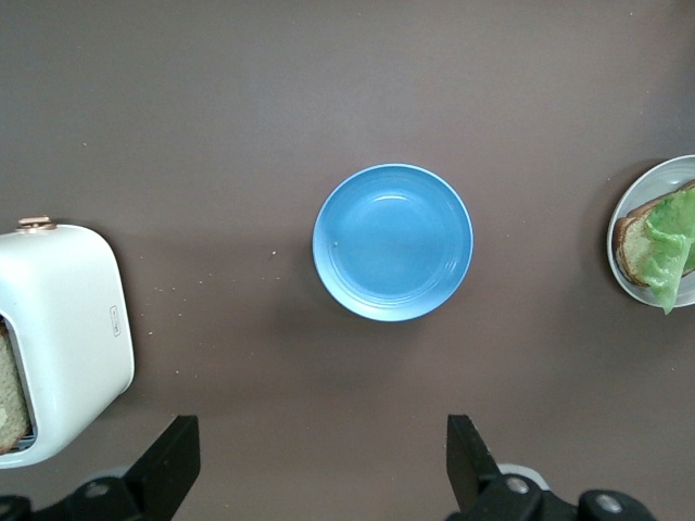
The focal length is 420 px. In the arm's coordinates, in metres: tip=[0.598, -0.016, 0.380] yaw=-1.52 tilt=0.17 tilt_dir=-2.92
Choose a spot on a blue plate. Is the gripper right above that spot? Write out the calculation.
Blue plate: pixel (392, 230)
Spot straight below the gripper: (333, 239)
Gap right in the picture: about 0.075 m
Gap up in the picture: about 0.008 m
Picture right, in the arm's axes = (cos(yaw), sin(yaw)) = (cos(-1.52), sin(-1.52)) = (0.051, -0.999)
Picture up, in the arm's axes = (-sin(yaw), cos(yaw)) = (0.999, 0.051)
Move = gap right * picture right + gap up * picture up = 0.075 * (0.051, -0.999) + 0.008 * (0.999, 0.051) = (0.012, -0.075) m
Target = tip + move = (0.598, -0.016) + (0.012, -0.075) = (0.610, -0.091) m
Distance to move = sqrt(0.012^2 + (-0.075)^2) = 0.076 m
Lined up (within 0.02 m)? 0.076 >= 0.02, so no
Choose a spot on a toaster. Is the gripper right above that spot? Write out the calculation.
Toaster: pixel (63, 315)
Spot straight below the gripper: (333, 239)
Gap right in the picture: about -0.269 m
Gap up in the picture: about -0.045 m
Picture right, in the arm's axes = (cos(yaw), sin(yaw)) = (cos(-1.52), sin(-1.52)) = (0.051, -0.999)
Picture up, in the arm's axes = (-sin(yaw), cos(yaw)) = (0.999, 0.051)
Move = gap right * picture right + gap up * picture up = -0.269 * (0.051, -0.999) + (-0.045) * (0.999, 0.051) = (-0.059, 0.266) m
Target = tip + move = (0.598, -0.016) + (-0.059, 0.266) = (0.539, 0.250) m
Distance to move = sqrt((-0.059)^2 + 0.266^2) = 0.272 m
Lined up (within 0.02 m)? 0.272 >= 0.02, so no
